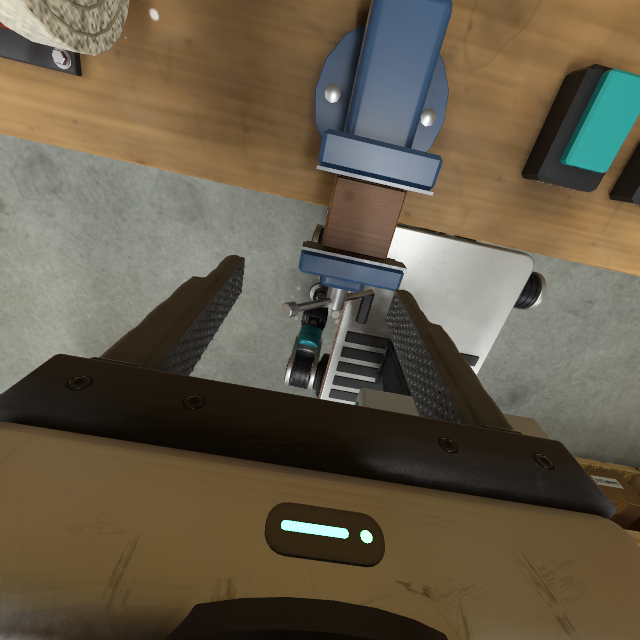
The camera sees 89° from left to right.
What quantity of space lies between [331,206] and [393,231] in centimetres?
6.8

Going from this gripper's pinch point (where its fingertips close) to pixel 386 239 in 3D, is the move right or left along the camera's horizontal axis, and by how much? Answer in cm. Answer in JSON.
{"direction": "right", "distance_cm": 7.0}

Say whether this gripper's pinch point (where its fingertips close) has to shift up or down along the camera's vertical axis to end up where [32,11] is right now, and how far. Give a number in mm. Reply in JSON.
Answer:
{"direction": "up", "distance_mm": 154}

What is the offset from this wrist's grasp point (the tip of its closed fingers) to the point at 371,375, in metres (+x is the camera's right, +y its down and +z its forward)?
(0.125, 0.153, 0.569)

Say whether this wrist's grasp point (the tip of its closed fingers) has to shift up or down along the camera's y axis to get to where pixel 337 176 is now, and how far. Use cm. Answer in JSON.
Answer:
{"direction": "up", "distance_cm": 11.8}

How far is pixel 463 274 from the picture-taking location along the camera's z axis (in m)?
0.66

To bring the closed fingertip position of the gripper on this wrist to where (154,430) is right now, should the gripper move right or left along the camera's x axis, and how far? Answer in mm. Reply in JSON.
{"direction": "left", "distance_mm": 31}

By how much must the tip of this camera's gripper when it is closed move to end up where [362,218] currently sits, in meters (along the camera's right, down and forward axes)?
(0.044, -0.083, 0.116)

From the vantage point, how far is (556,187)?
0.41 meters

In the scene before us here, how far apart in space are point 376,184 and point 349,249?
0.07 metres

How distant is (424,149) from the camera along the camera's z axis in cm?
37.8

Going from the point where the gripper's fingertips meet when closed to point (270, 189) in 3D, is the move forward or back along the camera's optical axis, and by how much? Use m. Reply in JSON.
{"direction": "forward", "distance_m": 0.213}

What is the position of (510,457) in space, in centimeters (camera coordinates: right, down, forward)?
(4.5, 3.2, 7.6)

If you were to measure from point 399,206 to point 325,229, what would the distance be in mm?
76

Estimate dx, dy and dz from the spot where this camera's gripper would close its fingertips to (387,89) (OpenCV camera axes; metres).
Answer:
(0.064, -0.196, 0.092)

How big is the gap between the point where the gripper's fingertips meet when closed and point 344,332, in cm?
52.6

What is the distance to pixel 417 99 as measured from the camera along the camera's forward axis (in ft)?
0.99

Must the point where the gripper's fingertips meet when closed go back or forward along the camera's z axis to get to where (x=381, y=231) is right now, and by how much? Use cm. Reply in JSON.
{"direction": "forward", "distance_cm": 12.2}

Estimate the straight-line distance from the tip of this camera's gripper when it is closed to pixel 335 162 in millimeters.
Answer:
147

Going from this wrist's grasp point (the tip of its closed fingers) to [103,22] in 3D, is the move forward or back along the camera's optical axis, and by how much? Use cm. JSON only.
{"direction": "forward", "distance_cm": 2.6}
